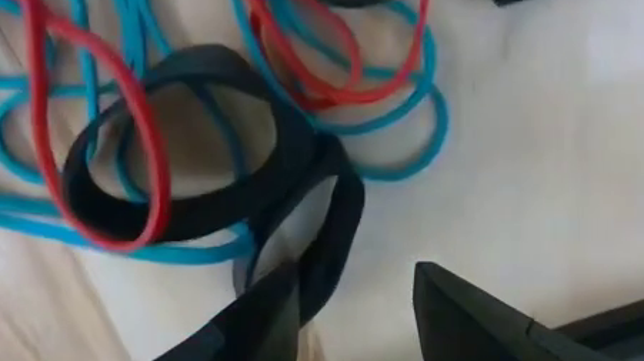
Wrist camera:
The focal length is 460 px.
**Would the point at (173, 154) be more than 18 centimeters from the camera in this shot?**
no

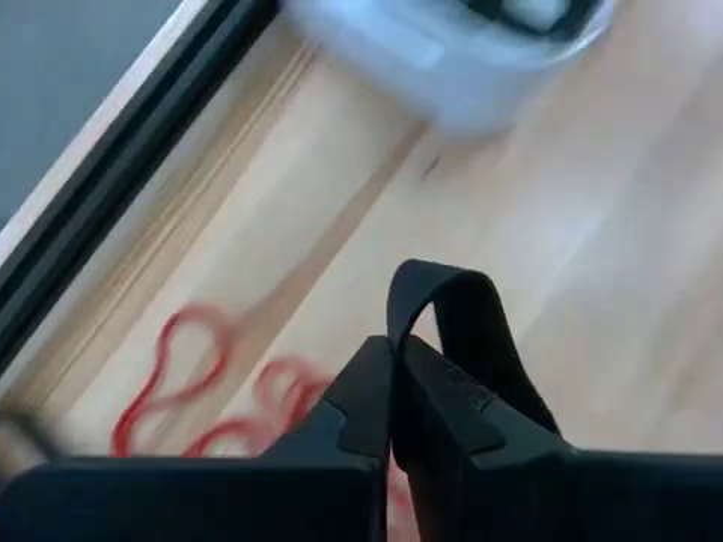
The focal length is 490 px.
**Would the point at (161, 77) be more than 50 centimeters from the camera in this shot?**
no

